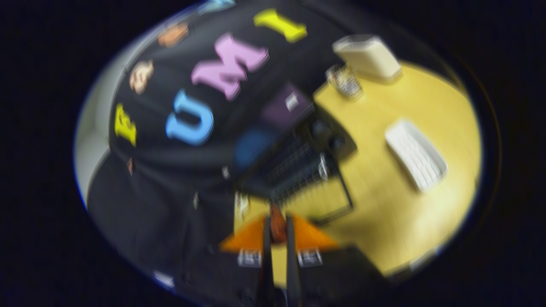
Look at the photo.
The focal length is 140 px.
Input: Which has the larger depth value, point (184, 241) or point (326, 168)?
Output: point (184, 241)
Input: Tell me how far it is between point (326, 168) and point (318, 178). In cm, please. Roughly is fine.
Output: 5
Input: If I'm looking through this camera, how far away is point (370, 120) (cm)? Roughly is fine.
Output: 31
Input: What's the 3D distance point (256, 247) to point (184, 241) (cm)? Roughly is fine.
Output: 109
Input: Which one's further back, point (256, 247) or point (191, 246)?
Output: point (191, 246)
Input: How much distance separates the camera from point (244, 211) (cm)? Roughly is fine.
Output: 64
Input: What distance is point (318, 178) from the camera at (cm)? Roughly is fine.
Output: 34
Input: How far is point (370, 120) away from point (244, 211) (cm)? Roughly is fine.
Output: 68
